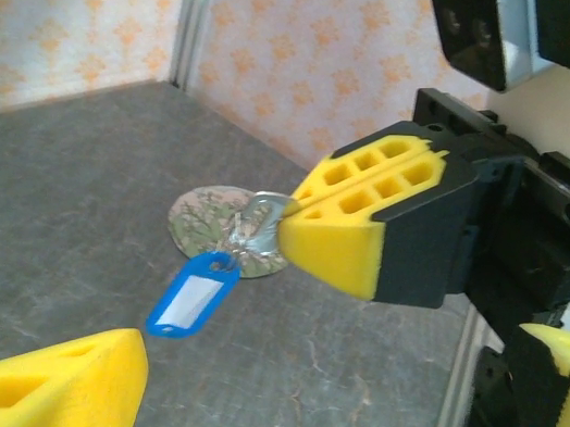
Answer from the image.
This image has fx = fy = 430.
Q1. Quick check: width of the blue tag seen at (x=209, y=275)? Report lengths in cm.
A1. ~1.8 centimeters

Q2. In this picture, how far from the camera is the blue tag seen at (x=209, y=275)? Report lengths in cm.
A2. ~15.4 centimeters

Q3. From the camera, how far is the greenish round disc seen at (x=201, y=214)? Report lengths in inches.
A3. ~23.1 inches

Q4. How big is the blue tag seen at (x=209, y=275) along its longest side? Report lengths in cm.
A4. ~3.7 centimeters

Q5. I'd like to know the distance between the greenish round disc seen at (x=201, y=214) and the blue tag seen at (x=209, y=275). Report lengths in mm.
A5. ~452 millimeters

